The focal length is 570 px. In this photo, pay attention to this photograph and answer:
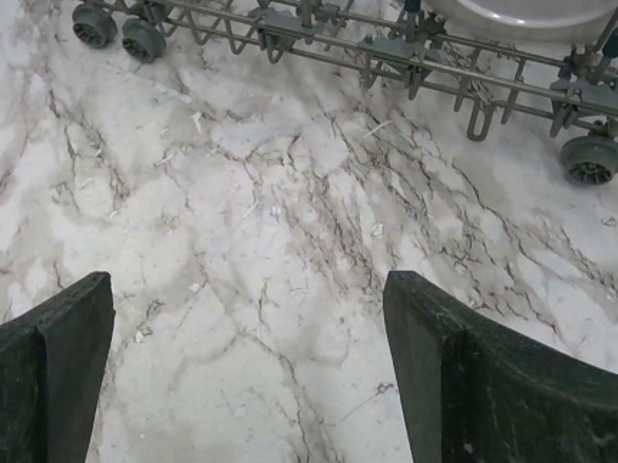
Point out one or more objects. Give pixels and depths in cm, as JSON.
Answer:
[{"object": "marble worktop", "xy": [273, 297], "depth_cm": 35.5}]

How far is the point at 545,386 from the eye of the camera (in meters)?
0.075

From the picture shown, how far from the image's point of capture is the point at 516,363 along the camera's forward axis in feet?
0.283

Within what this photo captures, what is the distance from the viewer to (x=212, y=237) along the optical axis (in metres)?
0.374

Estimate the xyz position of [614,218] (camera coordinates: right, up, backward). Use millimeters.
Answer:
(192, 8, -365)

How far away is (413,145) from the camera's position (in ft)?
1.292

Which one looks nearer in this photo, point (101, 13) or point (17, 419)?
point (17, 419)

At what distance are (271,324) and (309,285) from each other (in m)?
0.034

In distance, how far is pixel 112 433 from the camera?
32.6 centimetres

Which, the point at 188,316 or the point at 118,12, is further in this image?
the point at 118,12

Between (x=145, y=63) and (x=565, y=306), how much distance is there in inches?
13.64

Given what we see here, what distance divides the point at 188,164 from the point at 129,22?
0.123 meters

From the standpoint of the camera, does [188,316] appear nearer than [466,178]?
Yes

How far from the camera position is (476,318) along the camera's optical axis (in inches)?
4.28

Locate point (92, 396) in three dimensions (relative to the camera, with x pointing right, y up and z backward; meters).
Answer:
(-0.050, -0.038, -0.128)

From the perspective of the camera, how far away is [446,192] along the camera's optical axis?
378 mm

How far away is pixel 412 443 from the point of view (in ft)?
0.420

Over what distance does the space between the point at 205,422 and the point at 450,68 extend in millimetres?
245
